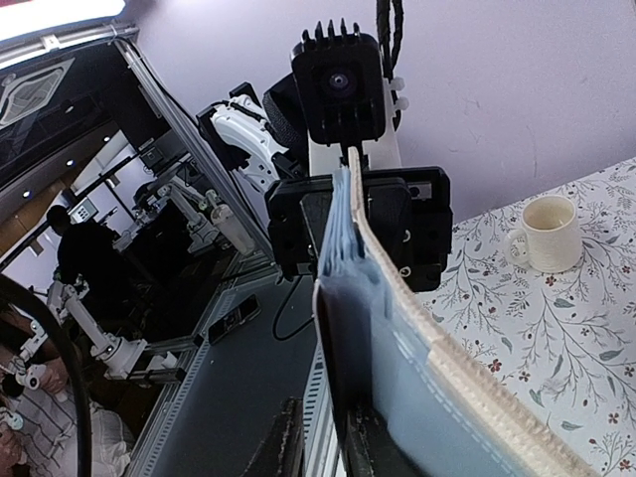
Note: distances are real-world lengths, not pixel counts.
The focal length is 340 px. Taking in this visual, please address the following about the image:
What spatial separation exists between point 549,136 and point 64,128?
506.6 cm

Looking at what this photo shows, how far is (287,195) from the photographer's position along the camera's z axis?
0.172 m

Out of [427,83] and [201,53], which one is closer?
[427,83]

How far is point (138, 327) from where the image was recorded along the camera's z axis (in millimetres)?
2680

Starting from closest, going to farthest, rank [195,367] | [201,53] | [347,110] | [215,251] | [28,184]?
[347,110], [201,53], [195,367], [215,251], [28,184]

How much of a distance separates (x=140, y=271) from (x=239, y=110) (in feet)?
11.100

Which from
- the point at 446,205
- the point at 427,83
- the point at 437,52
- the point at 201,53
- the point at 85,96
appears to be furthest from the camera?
the point at 85,96

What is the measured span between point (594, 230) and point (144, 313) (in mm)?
3275

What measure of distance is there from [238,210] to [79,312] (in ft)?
1.928

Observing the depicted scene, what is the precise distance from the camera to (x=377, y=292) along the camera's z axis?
6.7 cm

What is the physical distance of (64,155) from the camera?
3496 mm

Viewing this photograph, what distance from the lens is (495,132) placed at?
0.604 m

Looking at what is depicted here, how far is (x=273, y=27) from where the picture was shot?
56.9 cm

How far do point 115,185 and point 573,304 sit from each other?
420.1 cm

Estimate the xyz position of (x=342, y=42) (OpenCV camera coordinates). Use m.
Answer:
(0.009, -0.078, 0.120)

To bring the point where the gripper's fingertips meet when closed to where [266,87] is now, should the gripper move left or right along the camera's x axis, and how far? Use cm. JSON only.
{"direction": "left", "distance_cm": 10.8}

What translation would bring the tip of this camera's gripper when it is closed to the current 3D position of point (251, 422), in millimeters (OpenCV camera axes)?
(-120, 274, 434)

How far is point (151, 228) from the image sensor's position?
353.3 centimetres

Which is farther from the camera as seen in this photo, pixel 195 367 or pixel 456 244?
pixel 195 367

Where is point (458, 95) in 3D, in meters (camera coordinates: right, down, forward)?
(0.271, -0.274, 0.582)

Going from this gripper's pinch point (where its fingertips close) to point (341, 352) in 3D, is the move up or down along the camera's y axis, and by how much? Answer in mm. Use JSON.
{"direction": "up", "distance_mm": 26}

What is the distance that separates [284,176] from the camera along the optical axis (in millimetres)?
328

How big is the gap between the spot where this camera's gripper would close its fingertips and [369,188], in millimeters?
103

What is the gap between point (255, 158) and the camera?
49.6cm

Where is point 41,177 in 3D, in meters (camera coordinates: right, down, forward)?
(-3.503, -0.751, 3.228)

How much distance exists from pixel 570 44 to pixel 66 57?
96.8cm

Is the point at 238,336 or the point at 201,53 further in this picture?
the point at 238,336
